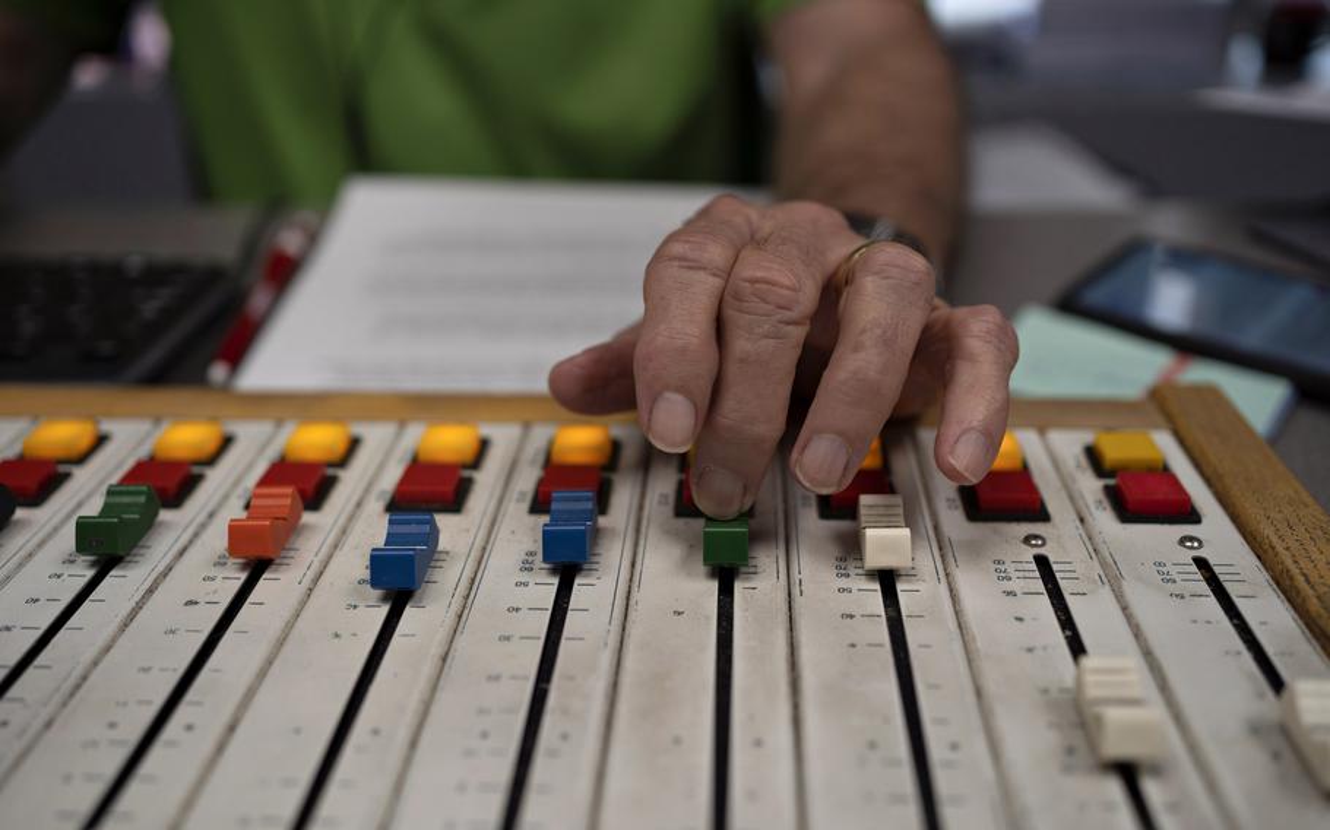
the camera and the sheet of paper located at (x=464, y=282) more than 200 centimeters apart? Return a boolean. False
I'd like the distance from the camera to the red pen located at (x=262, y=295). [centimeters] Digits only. 68.0
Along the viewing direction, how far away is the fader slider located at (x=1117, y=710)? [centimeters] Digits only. 38.3
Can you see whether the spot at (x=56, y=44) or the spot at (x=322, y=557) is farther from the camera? spot at (x=56, y=44)
